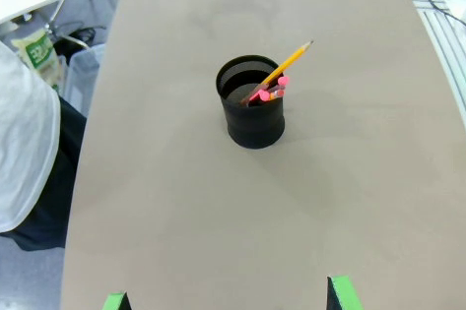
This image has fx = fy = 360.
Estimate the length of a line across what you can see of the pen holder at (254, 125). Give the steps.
Physical span ≈ 12.5 cm
Edges: (244, 56), (257, 148)
Span in pixels = √((257 − 244)² + (148 − 56)²) = 93 px
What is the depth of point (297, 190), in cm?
46.2
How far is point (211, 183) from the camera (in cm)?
48.5
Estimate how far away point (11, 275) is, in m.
1.555
